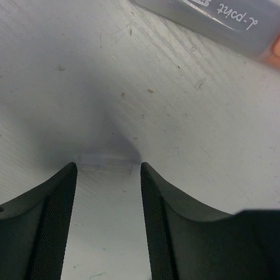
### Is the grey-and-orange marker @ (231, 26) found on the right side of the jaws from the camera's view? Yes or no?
yes

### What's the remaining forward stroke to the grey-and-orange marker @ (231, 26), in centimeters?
around 2.9 cm

